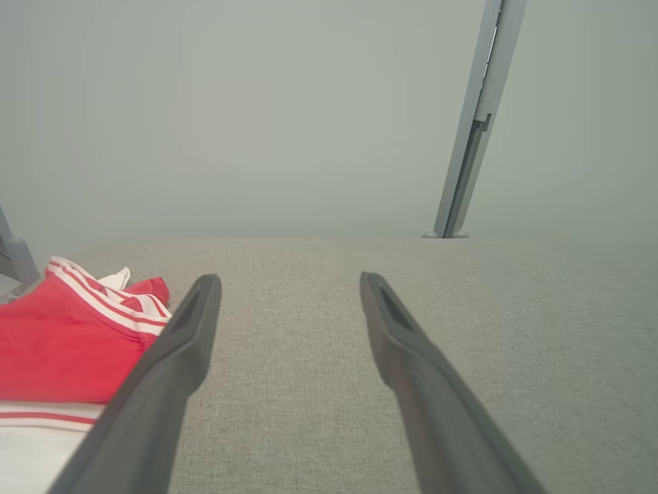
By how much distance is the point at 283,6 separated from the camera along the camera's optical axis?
604 millimetres

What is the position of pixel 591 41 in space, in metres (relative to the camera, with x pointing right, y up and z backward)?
(0.492, 0.386, -0.693)

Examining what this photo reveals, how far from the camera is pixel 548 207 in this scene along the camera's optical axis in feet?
2.832

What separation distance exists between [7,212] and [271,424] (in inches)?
32.96

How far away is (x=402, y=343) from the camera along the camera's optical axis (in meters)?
0.079

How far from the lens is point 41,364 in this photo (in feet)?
0.702

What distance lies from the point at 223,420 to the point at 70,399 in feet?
0.338

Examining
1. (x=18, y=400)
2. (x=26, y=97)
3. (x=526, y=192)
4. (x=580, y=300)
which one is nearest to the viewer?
(x=18, y=400)

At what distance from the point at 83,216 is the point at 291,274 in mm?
600

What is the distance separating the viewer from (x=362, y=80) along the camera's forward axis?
67.9 cm

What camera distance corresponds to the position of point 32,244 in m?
0.744

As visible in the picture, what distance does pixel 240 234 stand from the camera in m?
0.800

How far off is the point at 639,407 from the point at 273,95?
667mm

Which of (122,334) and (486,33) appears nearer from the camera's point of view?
(122,334)

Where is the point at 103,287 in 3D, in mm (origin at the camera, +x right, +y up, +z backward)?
(-197, -35, -286)

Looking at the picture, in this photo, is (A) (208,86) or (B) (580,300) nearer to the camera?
(B) (580,300)

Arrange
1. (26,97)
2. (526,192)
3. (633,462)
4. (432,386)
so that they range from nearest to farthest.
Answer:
(432,386)
(633,462)
(26,97)
(526,192)

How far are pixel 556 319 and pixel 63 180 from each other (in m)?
0.876

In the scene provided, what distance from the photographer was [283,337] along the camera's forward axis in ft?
1.043

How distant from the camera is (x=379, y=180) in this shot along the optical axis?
780mm

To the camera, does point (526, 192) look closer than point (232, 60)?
No

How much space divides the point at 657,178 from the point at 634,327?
700 millimetres

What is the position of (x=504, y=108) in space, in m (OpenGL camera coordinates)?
(0.351, 0.279, -0.742)
